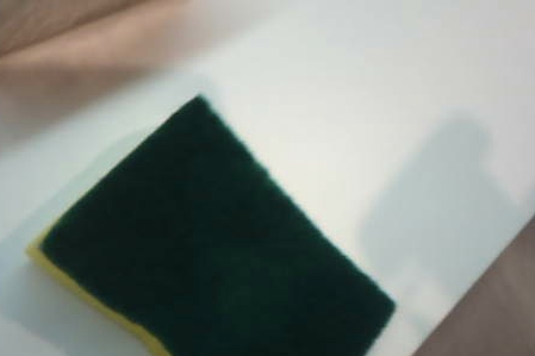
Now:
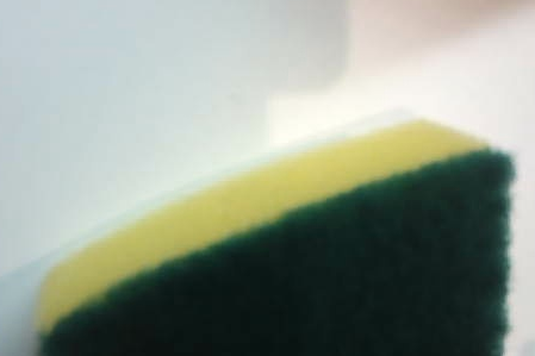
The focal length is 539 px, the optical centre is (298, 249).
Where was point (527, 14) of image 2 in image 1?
[60, 129]
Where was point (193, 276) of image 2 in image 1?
moved
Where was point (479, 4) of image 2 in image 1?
[15, 131]
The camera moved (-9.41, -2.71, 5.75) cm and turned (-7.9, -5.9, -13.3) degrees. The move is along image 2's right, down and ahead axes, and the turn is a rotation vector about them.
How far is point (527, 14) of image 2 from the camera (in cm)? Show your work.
Same point in image 1: (60, 129)
Lens distortion: small
Without the rotation = (60, 129) rotated by (7.9, 5.9, 13.3) degrees = (156, 8)
Shift in x = 156 - 527 = -371 px
Pixels from centre = 156 - 298 = -142 px
Depth = (focal length * move right - pixels from centre * move ahead) / shift = (539 * (-9.41) - (-142) * 5.75) / (-371) = (-5071.99 - (-816.5)) / (-371) = -4255.49 / (-371) = 11.5 cm
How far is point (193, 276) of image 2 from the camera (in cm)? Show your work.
Same point in image 1: it moved, so can't triangulate
Depth by eye ~ 7.2 cm
